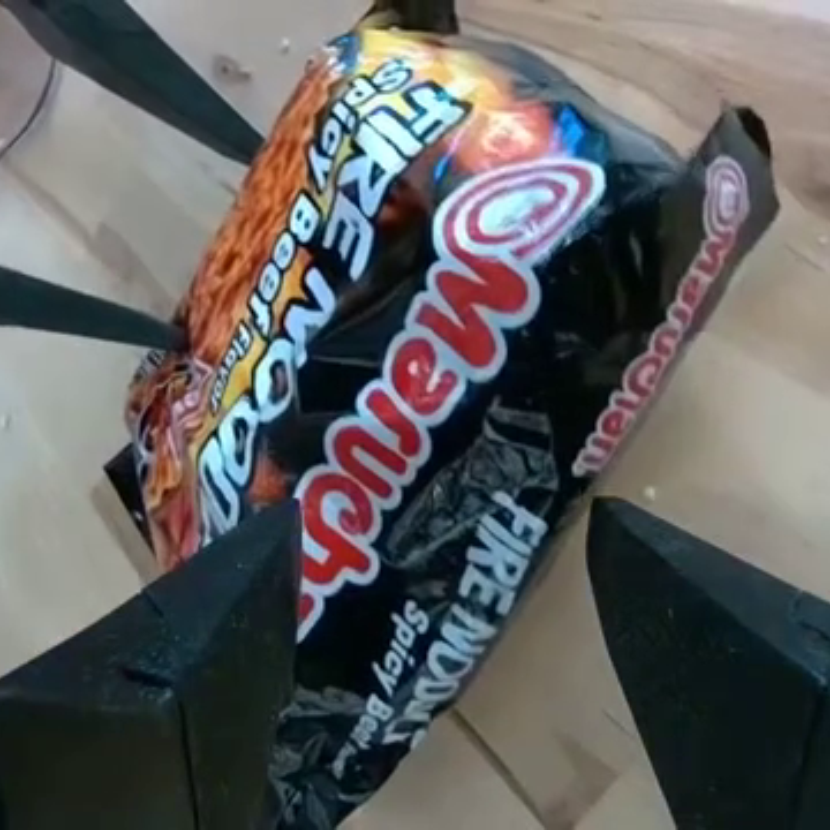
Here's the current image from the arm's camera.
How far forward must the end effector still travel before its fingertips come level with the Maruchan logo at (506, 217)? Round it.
2 cm
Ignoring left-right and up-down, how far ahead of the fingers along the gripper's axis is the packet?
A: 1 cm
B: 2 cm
B
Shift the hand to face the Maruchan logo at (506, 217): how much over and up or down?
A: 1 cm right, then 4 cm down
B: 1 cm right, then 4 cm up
B
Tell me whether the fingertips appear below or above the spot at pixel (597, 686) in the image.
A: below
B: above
B
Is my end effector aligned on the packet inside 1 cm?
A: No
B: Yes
A
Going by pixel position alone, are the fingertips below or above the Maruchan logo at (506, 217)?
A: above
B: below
B
